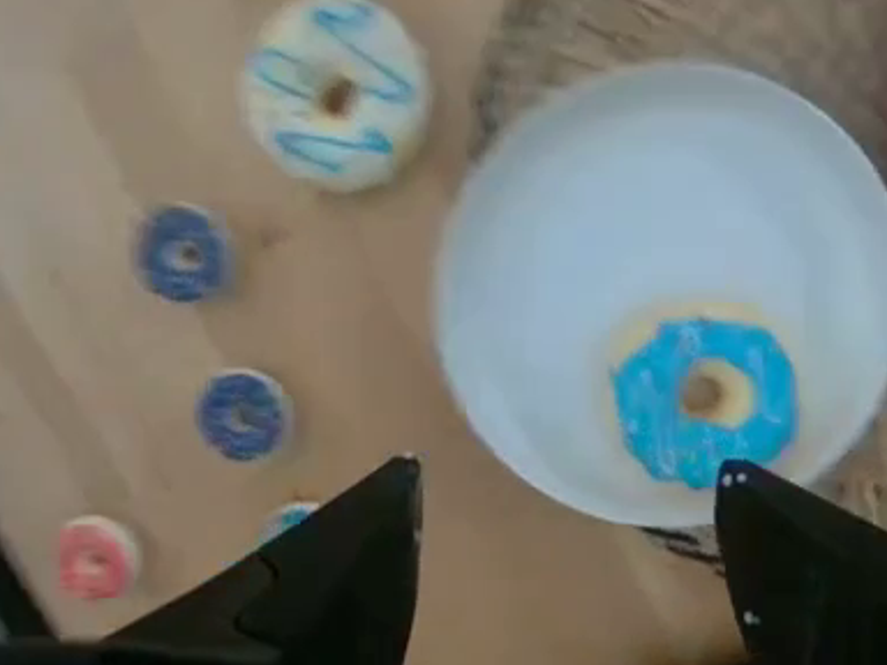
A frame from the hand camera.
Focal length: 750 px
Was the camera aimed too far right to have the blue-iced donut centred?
No
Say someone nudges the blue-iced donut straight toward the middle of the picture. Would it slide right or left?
Left
